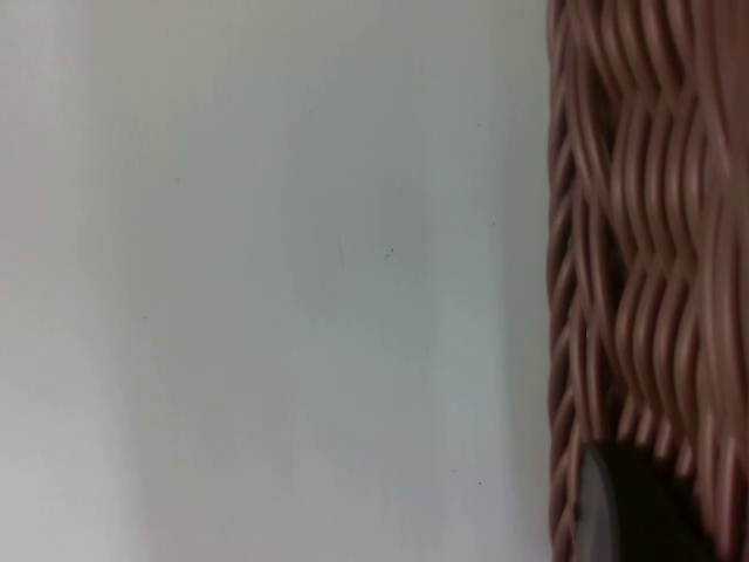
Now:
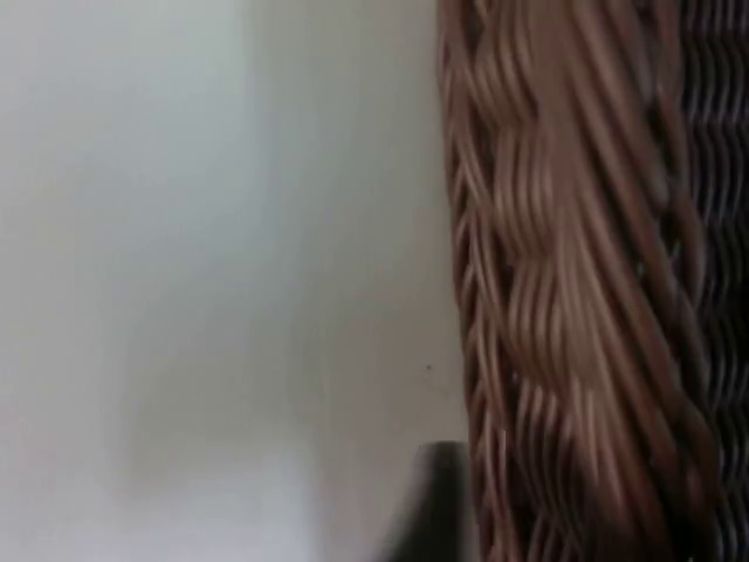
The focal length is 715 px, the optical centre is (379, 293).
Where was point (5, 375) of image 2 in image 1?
out of view
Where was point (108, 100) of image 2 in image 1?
out of view
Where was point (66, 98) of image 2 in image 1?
out of view
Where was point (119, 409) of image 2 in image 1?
out of view
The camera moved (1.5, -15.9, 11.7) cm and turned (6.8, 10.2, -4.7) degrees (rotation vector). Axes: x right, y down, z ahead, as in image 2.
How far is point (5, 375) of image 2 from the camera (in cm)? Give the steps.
In image 1: out of view, so can't triangulate
Depth by eye ≈ 11.7 cm
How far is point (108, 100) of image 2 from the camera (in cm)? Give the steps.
In image 1: out of view, so can't triangulate
Depth by eye ≈ 12.4 cm
